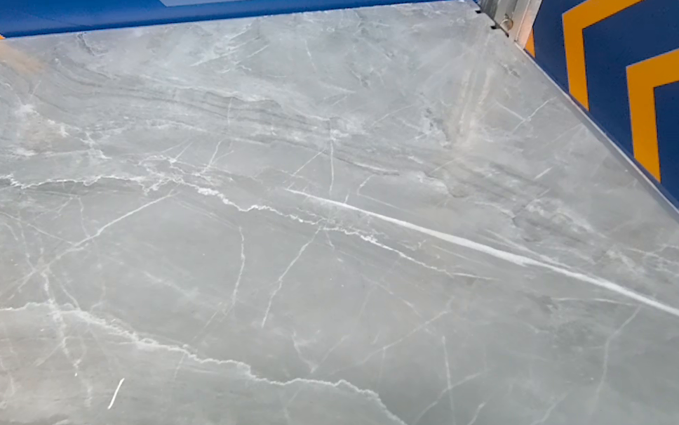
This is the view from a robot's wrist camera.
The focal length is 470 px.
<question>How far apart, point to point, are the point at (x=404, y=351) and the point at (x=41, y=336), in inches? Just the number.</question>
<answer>6</answer>
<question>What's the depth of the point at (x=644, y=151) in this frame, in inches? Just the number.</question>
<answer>14</answer>
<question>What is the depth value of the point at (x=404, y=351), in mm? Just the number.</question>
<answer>197</answer>
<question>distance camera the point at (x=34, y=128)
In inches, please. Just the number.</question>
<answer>11</answer>
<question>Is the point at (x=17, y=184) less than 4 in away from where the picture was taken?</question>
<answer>No</answer>
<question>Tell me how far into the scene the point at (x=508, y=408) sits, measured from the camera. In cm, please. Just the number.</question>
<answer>19</answer>
